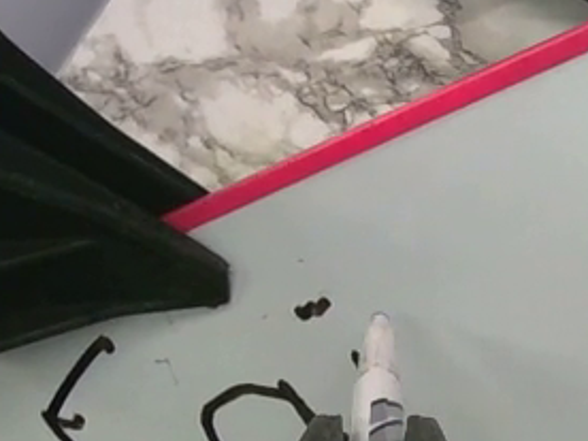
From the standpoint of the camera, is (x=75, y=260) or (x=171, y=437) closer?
(x=75, y=260)

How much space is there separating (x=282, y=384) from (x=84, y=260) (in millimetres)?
61

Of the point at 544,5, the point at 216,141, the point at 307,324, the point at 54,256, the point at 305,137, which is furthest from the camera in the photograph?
the point at 216,141

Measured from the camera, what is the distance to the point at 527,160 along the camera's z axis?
0.198 metres

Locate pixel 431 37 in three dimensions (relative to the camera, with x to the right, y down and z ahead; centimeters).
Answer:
(8.7, -11.4, 53.5)

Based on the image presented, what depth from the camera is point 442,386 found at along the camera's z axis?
0.218 metres

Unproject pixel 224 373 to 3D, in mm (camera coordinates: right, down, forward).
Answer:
(-18, 41, 227)

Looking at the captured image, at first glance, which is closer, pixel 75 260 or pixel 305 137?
pixel 75 260

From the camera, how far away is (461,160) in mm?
201

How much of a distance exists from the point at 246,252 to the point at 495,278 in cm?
6.3

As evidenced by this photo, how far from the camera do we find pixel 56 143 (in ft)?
0.676

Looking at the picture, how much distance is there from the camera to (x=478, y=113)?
7.77 inches

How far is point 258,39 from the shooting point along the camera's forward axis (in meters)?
0.607

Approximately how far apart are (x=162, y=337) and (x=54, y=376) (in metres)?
0.033

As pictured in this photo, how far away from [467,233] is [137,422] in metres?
0.105

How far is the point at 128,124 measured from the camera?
62.7cm

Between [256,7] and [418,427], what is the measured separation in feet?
1.727

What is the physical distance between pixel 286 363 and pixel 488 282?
58mm

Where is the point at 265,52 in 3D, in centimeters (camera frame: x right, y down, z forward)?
(-1.8, -11.3, 59.8)

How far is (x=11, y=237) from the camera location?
0.197 m

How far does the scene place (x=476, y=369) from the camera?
0.215 meters

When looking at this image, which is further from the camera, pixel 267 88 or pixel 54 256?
pixel 267 88

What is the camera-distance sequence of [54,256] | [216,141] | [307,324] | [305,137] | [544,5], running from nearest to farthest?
[54,256] → [307,324] → [544,5] → [305,137] → [216,141]
